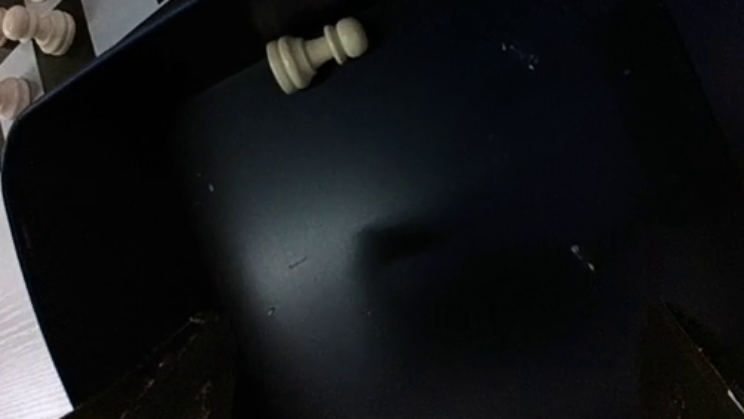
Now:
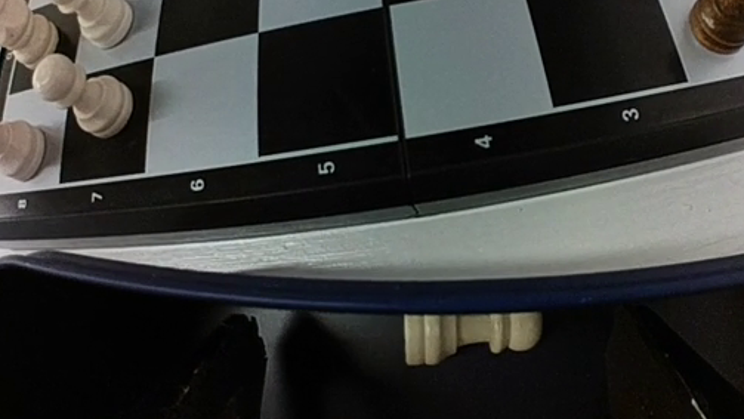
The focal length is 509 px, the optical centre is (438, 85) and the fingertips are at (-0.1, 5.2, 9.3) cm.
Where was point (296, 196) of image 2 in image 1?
[183, 8]
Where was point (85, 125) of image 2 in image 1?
[46, 48]
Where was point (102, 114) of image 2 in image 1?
[56, 35]
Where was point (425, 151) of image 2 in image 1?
out of view
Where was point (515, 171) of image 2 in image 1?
out of view
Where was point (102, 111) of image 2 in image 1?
[55, 32]
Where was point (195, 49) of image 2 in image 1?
out of view
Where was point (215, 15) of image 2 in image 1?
out of view
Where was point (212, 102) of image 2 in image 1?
out of view
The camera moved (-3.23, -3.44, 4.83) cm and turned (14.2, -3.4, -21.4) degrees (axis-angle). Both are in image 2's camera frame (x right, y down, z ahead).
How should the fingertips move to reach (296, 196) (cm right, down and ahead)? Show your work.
In image 1: (183, 8)
Lens distortion: too large to triangulate
Depth by eye ≈ 10.3 cm
Right of the camera = (x - centre x) * depth / focal length = (296 - 438) * 10.3 / 509 = -2.9 cm
Down from the camera = (y - centre y) * depth / focal length = (196 - 85) * 10.3 / 509 = 2.2 cm
From the fingertips = (right, down, depth) - fingertips = (-2.9, 2.2, 10.3) - (-0.1, 5.2, 9.3) = (-2.8, -3.0, 1.0) cm
Would closing now pinch that exact spot? no
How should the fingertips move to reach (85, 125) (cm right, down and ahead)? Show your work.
In image 1: (46, 48)
Lens distortion: too large to triangulate
Depth by eye ≈ 10.6 cm
Right of the camera ≈ -8.9 cm
Down from the camera ≈ 1.0 cm
From the fingertips = (right, down, depth) - fingertips = (-8.9, 1.0, 10.6) - (-0.1, 5.2, 9.3) = (-8.8, -4.2, 1.3) cm
Would closing now pinch that exact spot? no
